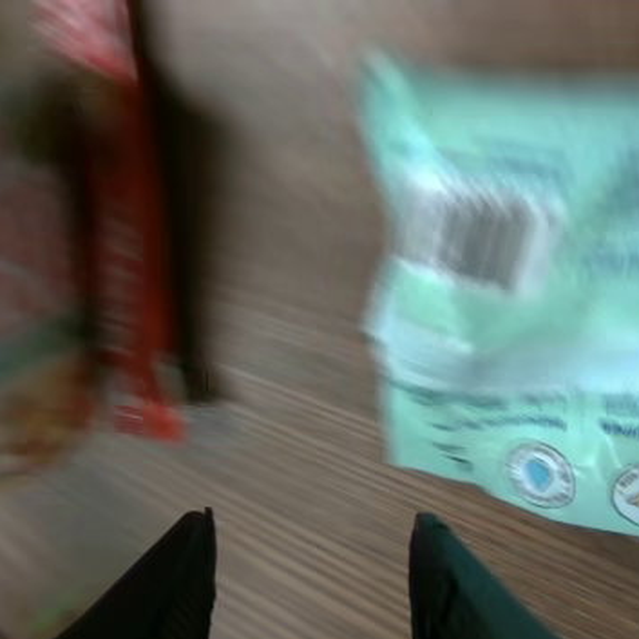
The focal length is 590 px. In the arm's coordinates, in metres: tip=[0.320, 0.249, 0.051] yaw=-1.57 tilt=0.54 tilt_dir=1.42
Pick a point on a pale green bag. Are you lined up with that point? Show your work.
Pale green bag: pixel (632, 319)
Going straight down, the gripper lands at: (425, 409)
Error right in the image ≈ 0.039 m
Error up in the image ≈ 0.030 m
Image right, in the arm's axes = (cos(yaw), sin(yaw)) = (cos(-1.57), sin(-1.57)) = (0.001, -1.000)
Image up, in the arm's axes = (-sin(yaw), cos(yaw)) = (1.000, 0.001)
Move = error right * image right + error up * image up = 0.039 * (0.001, -1.000) + 0.030 * (1.000, 0.001) = (0.030, -0.039) m
New position = tip + move = (0.320, 0.249) + (0.030, -0.039) = (0.350, 0.210) m
Distance to move = sqrt(0.030^2 + (-0.039)^2) = 0.049 m
Lined up (within 0.02 m)? 0.049 >= 0.02, so no
